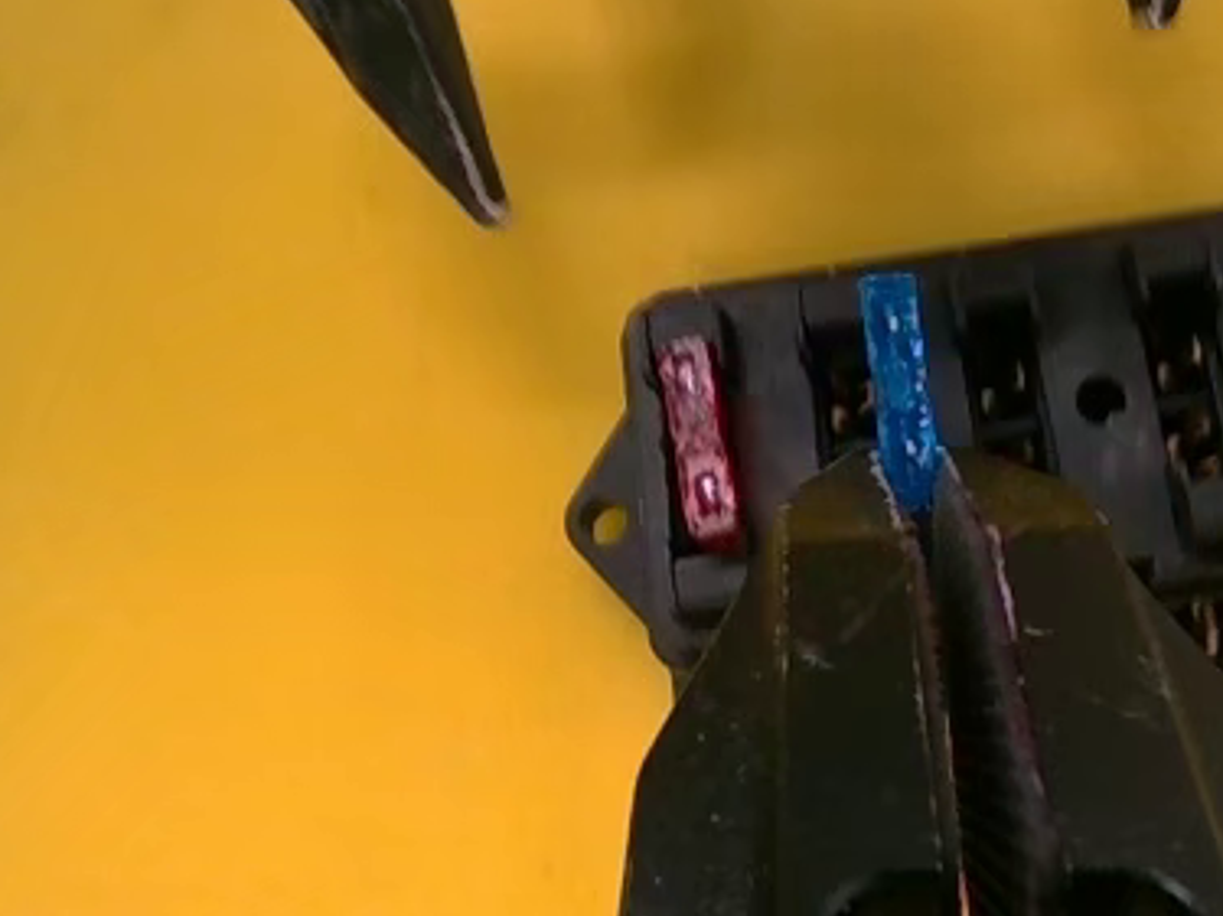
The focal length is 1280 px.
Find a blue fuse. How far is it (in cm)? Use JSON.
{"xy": [895, 379], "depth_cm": 10.5}
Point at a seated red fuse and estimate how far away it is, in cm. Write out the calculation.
Position in the image: (696, 438)
Endpoints: (683, 338), (717, 554)
Size in the image = √((717 − 683)² + (554 − 338)²) = 219 px
Actual size ≈ 2.0 cm
Depth = focal length × actual size / size in the image = 1280 × 2.0 / 219 = 11.7 cm
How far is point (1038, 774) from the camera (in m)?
0.062
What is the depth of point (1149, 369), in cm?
12.4
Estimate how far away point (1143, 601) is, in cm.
7.3
